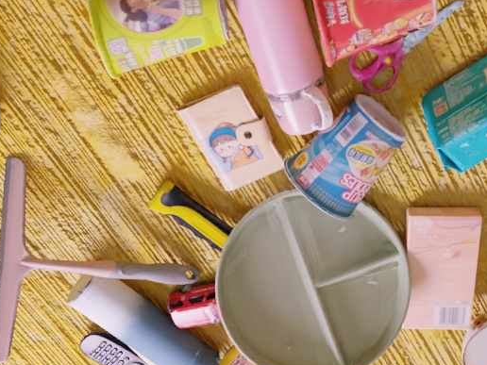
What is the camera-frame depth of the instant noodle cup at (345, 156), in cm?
93.0
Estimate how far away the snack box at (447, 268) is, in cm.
103.2
